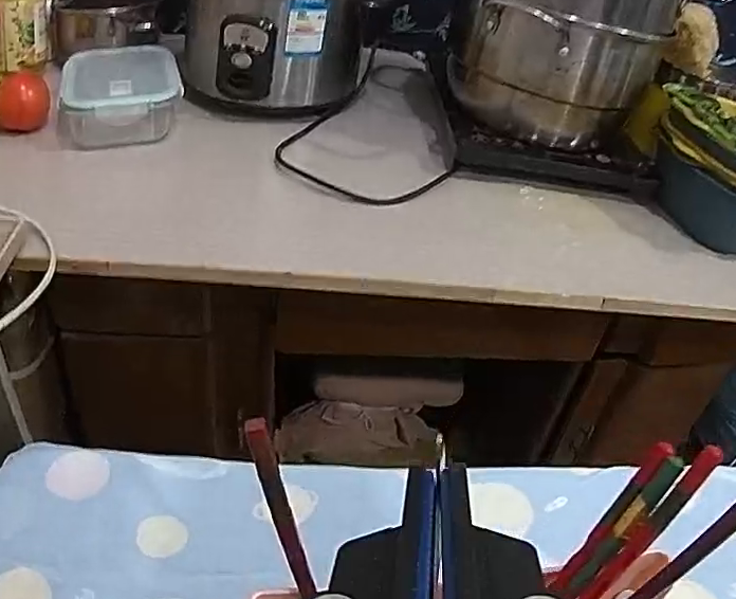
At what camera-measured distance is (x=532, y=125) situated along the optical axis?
750 mm

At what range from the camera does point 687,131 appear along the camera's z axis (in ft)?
2.317

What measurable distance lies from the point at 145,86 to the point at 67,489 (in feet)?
1.567

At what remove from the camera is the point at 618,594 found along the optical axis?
0.278 m

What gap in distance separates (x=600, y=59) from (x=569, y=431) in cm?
57.0

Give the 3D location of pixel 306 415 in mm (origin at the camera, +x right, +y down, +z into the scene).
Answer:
(-109, 200, 1120)

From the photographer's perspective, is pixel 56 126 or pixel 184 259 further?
pixel 56 126

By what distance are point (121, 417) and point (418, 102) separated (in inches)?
24.42

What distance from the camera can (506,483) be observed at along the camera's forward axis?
460 mm

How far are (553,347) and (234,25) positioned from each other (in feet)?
1.855

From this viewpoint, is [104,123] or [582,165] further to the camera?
[582,165]

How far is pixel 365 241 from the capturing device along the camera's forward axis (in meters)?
0.625

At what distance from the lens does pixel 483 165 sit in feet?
2.511

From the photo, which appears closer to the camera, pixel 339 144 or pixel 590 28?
pixel 590 28

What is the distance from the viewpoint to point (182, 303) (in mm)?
739

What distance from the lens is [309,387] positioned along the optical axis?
3.690 ft

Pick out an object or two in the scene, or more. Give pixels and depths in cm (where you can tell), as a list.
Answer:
- blue polka-dot cloth [98, 580]: 36.2 cm
- dark chopstick [278, 516]
- counter [246, 199]: 65.7 cm
- rice cooker [278, 19]: 71.4 cm

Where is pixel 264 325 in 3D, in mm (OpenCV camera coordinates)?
(-126, 31, 784)
